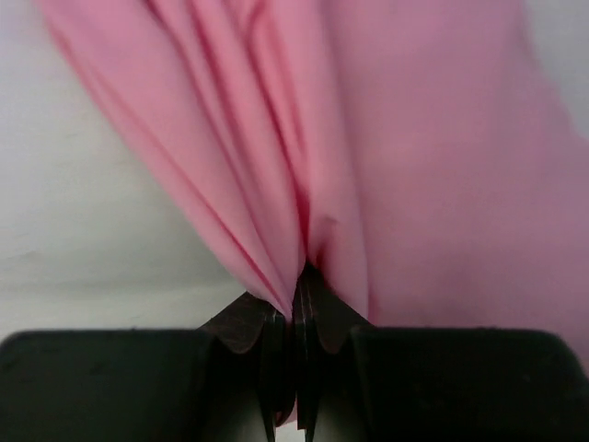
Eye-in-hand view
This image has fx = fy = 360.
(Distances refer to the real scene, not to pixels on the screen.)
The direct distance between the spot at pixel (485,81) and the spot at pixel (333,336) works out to 6.7 inches.
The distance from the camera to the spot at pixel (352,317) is 3.4 inches.
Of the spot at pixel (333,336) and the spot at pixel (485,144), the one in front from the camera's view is the spot at pixel (333,336).
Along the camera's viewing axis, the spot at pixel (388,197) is 7.1 inches out.
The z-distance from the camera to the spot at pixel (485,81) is 7.2 inches.
